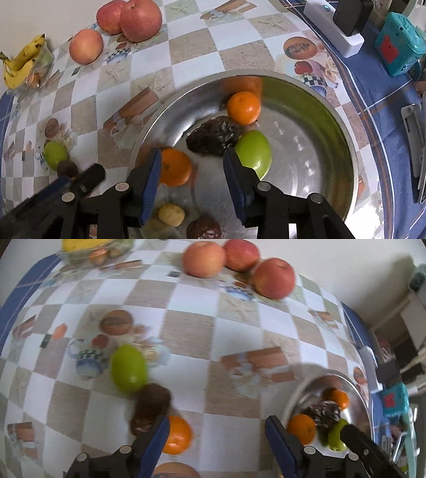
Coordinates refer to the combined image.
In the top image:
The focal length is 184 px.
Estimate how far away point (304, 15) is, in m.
0.247
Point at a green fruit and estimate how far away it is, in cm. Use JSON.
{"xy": [255, 150], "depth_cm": 15.2}
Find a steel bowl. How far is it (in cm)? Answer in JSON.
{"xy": [338, 128], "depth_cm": 13.9}
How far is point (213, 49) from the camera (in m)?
0.243
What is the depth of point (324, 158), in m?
0.151
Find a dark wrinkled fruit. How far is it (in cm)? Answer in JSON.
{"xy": [213, 135], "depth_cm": 17.1}
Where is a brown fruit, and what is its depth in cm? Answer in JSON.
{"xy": [206, 233], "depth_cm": 13.4}
